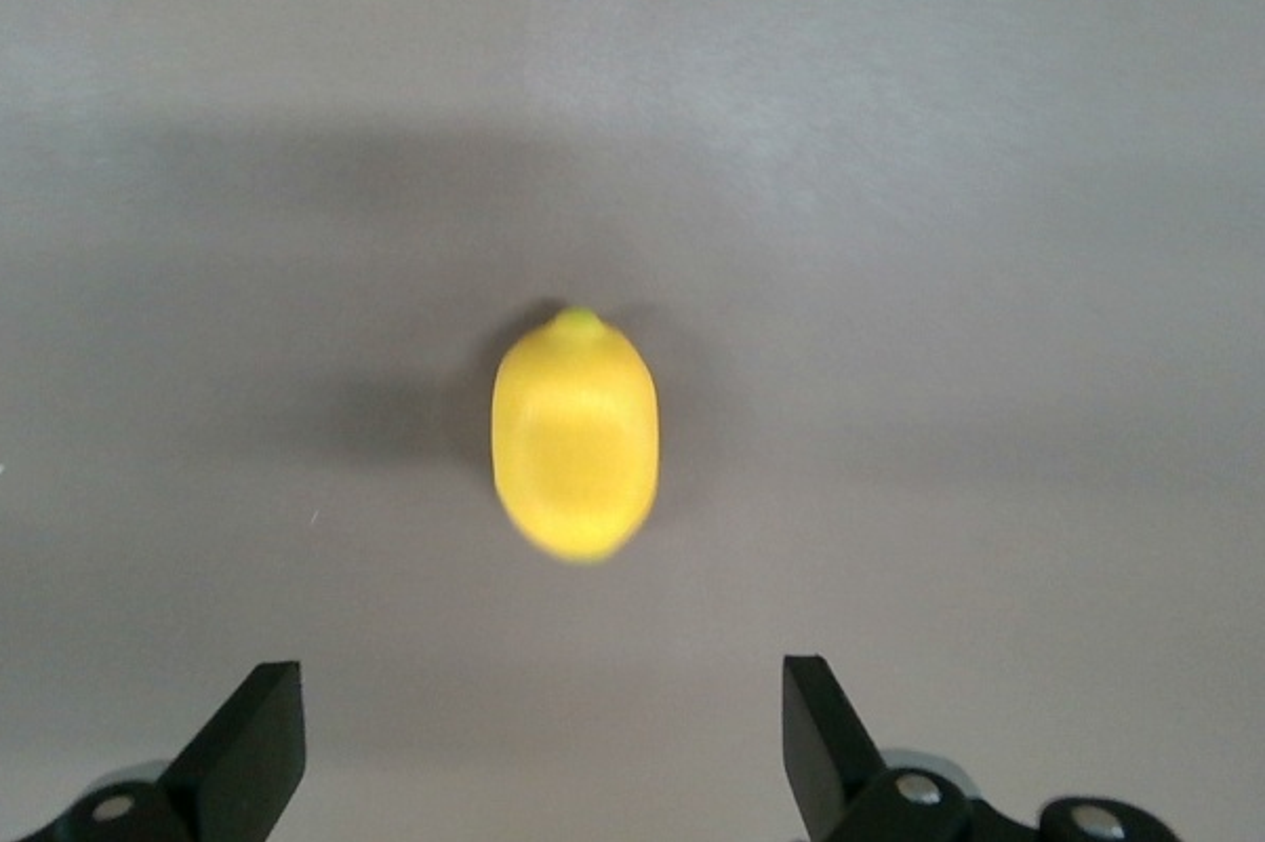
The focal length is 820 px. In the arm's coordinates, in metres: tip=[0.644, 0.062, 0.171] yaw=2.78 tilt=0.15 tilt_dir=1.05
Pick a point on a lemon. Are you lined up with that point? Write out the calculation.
Lemon: pixel (577, 440)
Where the gripper would land: (567, 475)
Offset right in the picture ≈ 0.003 m
Offset up in the picture ≈ 0.012 m
Picture right, in the arm's axes = (cos(yaw), sin(yaw)) = (cos(2.78), sin(2.78)) = (-0.935, 0.354)
Picture up, in the arm's axes = (-sin(yaw), cos(yaw)) = (-0.354, -0.935)
Move = offset right × picture right + offset up × picture up = 0.003 × (-0.935, 0.354) + 0.012 × (-0.354, -0.935) = (-0.007, -0.010) m
Target = tip + move = (0.644, 0.062) + (-0.007, -0.010) = (0.637, 0.052) m
Length of the move = √((-0.007)² + (-0.010)²) = 0.012 m
Lined up (within 0.02 m)? 0.012 < 0.02, so yes
